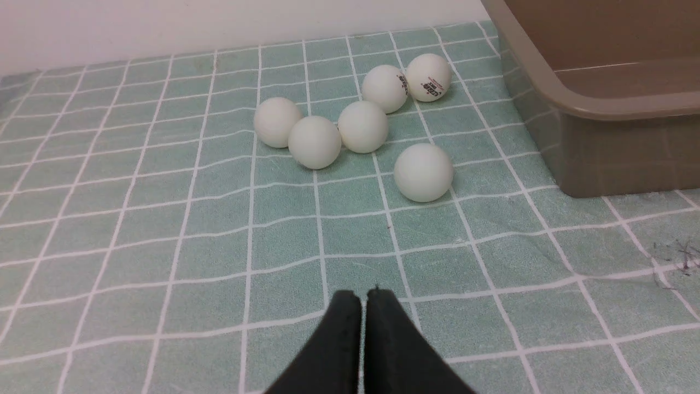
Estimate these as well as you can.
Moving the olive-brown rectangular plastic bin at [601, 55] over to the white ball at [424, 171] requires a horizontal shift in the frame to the left.
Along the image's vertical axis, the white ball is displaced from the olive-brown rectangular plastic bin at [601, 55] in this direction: down.
